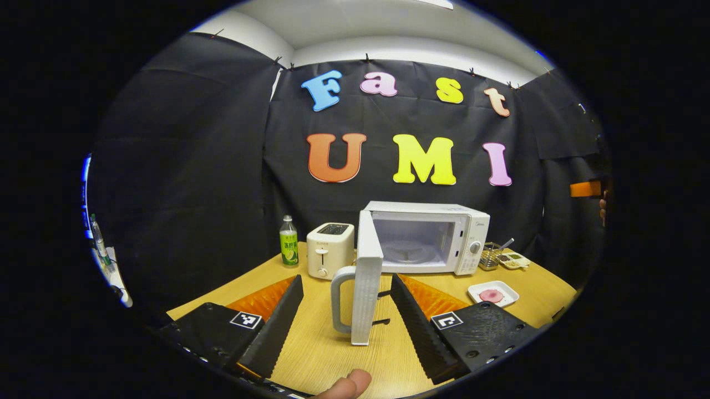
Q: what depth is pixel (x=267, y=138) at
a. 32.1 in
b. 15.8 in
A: a
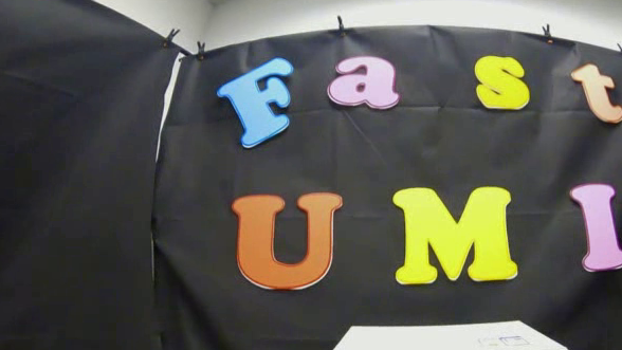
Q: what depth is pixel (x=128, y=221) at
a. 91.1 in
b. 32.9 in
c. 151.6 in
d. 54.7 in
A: b
